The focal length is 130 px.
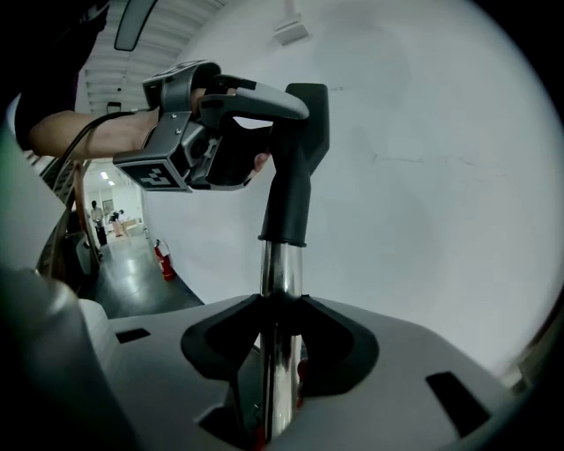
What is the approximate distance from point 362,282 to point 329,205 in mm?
179

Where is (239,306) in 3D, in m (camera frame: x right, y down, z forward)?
(-0.029, 0.053, 0.079)

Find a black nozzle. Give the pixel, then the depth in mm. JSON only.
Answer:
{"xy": [295, 177], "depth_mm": 108}

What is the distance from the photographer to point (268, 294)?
0.10 metres

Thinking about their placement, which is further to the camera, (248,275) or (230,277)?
(230,277)

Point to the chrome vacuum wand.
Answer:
[279,353]

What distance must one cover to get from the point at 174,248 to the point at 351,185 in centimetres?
105.0

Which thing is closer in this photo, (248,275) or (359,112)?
(359,112)

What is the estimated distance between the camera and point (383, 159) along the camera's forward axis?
183 millimetres

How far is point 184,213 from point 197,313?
667mm

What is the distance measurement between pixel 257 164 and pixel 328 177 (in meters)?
0.16

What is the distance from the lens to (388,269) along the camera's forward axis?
0.702ft

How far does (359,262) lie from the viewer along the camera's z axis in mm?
244

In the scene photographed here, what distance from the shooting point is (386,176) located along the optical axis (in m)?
0.19

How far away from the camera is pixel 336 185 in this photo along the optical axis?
23.9 centimetres

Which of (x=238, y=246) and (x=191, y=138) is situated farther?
(x=238, y=246)

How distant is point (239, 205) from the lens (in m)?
0.36

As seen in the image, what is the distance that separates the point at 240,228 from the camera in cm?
37.9

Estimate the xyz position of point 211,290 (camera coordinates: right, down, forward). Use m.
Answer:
(-0.355, 0.324, 0.591)
